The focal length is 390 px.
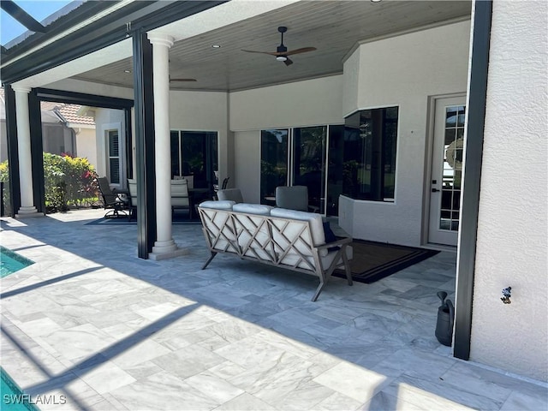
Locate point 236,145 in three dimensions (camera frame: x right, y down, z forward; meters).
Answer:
(-1.10, -1.75, 11.58)

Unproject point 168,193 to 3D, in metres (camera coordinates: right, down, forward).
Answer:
(-1.52, -0.17, 5.64)

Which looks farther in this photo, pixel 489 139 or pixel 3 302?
pixel 3 302

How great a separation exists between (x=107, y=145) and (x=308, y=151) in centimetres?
685

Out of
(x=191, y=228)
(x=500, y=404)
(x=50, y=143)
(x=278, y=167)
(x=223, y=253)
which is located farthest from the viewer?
(x=50, y=143)

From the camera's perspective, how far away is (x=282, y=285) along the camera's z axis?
14.5ft

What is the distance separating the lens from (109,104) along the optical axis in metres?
10.5

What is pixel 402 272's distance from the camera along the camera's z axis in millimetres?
5004

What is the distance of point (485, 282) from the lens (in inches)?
102

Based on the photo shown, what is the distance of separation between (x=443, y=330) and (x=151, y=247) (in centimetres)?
406

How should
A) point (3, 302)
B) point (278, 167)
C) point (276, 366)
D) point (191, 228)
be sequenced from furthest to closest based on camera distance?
point (278, 167) > point (191, 228) > point (3, 302) > point (276, 366)

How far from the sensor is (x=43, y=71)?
7754 millimetres

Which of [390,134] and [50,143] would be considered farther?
[50,143]

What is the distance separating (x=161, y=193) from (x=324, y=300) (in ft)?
9.51

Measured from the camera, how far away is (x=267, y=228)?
13.7ft

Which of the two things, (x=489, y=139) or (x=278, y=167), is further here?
(x=278, y=167)

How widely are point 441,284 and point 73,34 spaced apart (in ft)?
21.6

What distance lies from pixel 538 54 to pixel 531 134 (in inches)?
18.5

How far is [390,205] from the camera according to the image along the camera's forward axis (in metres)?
6.62

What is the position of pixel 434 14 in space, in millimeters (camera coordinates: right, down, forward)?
(2229, -2645, 5457)

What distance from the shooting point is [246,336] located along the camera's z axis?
308 cm

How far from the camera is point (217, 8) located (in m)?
4.45

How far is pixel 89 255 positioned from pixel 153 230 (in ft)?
3.43
